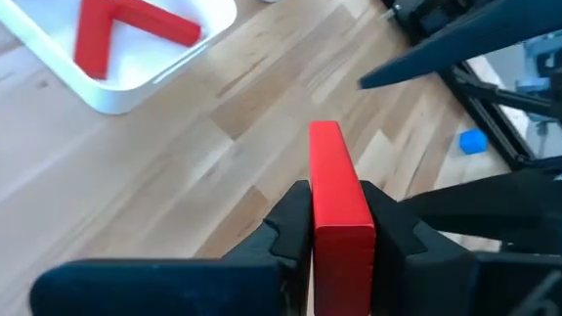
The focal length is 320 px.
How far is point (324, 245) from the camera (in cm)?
7.3
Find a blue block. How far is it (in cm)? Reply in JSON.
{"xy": [473, 140], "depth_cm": 54.0}
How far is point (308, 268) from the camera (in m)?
0.08
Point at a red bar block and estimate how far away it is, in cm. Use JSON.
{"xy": [343, 218], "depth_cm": 7.5}
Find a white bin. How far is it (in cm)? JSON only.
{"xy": [34, 7], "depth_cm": 26.5}
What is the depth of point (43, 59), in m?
0.25
